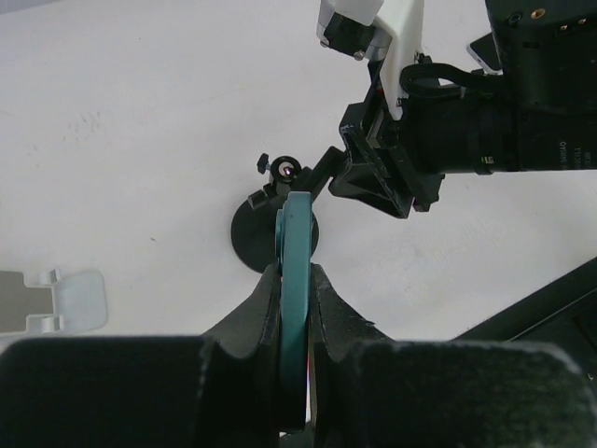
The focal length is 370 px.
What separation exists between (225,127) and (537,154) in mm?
412

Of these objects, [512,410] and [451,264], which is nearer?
[512,410]

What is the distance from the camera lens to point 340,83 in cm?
56.5

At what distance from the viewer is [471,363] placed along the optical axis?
3.2cm

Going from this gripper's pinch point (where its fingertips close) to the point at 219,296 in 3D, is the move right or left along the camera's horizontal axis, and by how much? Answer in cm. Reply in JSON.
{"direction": "left", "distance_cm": 9.6}

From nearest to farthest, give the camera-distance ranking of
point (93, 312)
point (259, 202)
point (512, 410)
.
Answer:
point (512, 410) → point (259, 202) → point (93, 312)

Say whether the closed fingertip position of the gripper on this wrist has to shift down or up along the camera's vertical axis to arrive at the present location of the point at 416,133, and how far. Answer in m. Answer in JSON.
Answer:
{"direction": "up", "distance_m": 0.077}

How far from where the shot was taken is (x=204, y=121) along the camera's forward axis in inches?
20.36

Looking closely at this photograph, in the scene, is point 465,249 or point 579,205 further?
point 579,205

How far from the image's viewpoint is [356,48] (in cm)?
19.1

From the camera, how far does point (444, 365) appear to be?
0.032m

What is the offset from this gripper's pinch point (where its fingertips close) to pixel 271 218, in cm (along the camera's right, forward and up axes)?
(-3.5, 32.0, 3.1)

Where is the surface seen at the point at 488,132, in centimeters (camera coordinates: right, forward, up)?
(10.5, 20.4, 5.5)

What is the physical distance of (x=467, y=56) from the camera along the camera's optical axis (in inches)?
24.09

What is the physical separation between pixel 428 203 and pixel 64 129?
19.13 inches

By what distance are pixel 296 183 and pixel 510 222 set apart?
0.371 m

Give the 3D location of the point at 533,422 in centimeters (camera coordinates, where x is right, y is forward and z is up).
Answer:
(1.9, 2.9, -1.6)

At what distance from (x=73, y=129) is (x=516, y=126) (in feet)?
1.723

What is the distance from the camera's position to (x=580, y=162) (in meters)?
0.187

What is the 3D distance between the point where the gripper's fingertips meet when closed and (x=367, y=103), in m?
0.122

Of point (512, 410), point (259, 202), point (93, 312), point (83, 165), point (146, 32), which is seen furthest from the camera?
point (146, 32)

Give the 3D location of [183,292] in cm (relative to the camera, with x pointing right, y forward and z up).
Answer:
(-14.1, 43.8, -7.5)

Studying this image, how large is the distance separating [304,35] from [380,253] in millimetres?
375

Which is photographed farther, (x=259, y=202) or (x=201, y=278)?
(x=201, y=278)

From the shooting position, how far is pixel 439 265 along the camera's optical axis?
0.486 m

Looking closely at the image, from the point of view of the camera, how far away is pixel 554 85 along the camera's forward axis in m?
0.164

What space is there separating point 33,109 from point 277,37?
36.9cm
